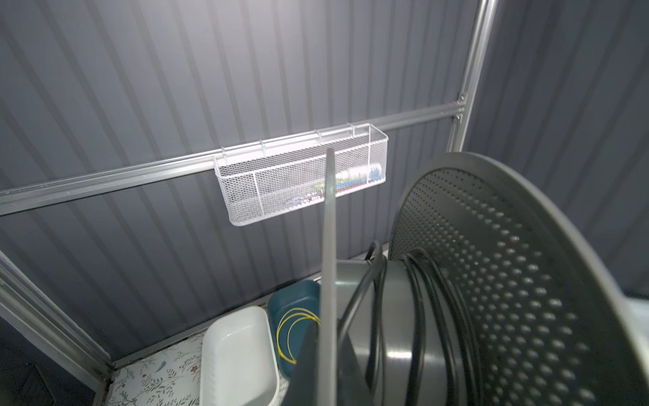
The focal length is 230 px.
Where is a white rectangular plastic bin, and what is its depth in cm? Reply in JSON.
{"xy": [269, 174], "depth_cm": 44.5}
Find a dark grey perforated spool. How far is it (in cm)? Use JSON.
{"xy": [553, 306], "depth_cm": 6.2}
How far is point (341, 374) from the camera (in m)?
0.07
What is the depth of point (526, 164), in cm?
64.6
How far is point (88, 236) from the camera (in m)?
0.48
